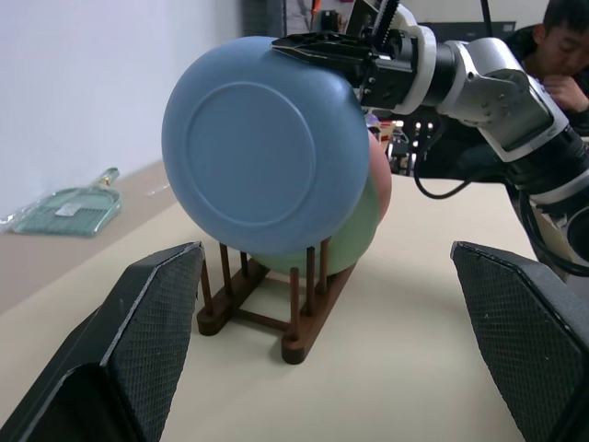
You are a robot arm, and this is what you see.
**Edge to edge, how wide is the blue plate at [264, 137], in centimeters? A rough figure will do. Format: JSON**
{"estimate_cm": 17}

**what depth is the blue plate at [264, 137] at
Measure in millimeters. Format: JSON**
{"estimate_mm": 260}

